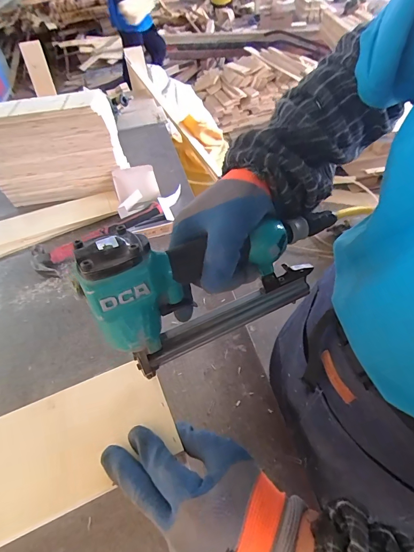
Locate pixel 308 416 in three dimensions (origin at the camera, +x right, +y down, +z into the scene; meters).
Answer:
(0.148, 0.206, 0.482)

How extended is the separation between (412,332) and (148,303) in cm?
20.9

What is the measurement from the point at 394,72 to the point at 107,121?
2.479 feet

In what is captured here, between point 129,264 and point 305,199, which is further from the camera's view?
point 305,199

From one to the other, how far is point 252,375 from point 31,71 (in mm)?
1897

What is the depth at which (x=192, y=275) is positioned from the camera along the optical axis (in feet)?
0.985

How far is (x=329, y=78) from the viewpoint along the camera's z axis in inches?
13.86

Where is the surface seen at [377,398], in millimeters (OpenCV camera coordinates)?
(173, 124, 334)

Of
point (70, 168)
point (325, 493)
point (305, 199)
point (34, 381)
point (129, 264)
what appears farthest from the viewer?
point (70, 168)

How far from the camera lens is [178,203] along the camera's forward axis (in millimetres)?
963

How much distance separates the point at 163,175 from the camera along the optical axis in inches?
41.68

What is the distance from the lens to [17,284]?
0.764 metres

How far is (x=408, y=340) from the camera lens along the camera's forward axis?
259mm

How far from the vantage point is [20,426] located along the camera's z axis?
33.8 centimetres

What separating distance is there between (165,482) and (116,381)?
12.9 cm

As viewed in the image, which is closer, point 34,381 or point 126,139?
point 34,381

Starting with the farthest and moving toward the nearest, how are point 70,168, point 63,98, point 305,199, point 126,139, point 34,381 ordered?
1. point 126,139
2. point 70,168
3. point 63,98
4. point 34,381
5. point 305,199

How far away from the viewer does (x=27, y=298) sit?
0.733 metres

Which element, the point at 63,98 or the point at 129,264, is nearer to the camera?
the point at 129,264

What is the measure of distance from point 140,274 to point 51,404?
203mm

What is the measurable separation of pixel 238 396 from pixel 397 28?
1.638 feet

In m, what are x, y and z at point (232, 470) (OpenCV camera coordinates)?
(0.022, 0.163, 0.275)

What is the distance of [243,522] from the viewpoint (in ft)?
0.814
